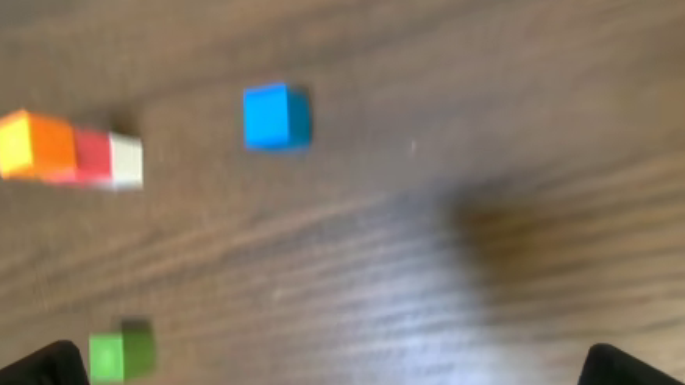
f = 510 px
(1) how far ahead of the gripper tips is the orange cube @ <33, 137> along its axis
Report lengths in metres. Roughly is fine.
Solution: 0.16 m.
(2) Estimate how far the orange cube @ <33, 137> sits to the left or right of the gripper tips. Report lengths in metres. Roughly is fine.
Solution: Left 0.17 m.
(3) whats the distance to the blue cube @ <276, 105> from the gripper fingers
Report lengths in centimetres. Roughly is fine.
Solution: 19 cm.
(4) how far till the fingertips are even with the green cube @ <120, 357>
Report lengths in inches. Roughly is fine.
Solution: 5 in.
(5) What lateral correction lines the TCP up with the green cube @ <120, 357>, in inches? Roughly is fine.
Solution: Left 5 in.
